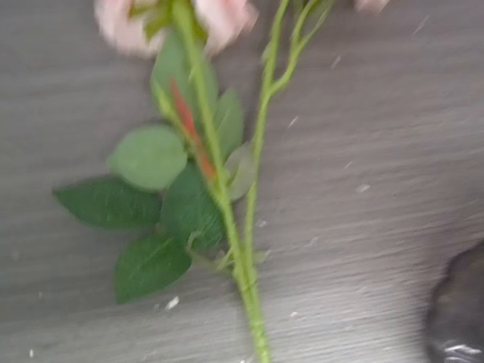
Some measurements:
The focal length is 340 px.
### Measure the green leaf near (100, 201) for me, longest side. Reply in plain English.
close to 2 inches

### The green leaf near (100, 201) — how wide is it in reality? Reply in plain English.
My estimate is 1 inch.

